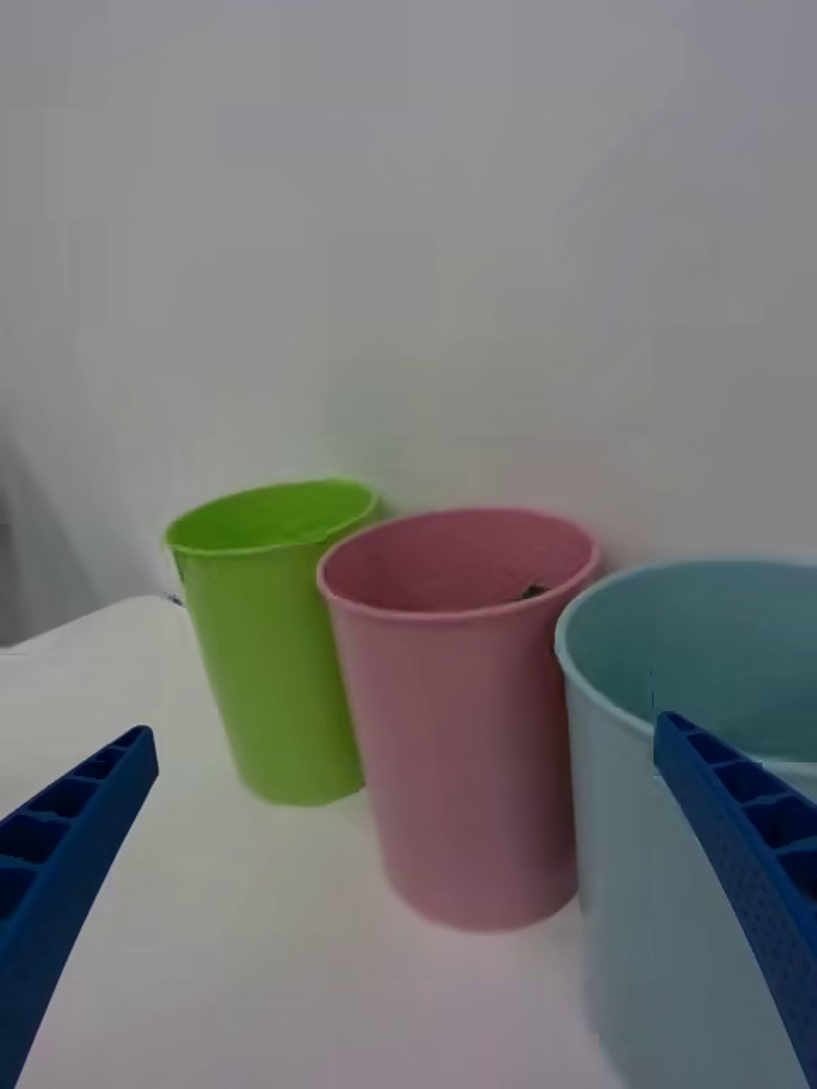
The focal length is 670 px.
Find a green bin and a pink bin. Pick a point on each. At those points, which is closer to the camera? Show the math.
Green bin: at (274, 638), depth ≈ 48.0 cm
Pink bin: at (462, 715), depth ≈ 35.1 cm
Compare the depths: 35.1 < 48.0
Answer: pink bin
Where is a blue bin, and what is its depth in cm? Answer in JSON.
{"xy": [651, 868], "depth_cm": 25.8}
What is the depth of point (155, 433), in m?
0.80
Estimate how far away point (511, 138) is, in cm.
37.7
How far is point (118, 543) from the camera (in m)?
1.01
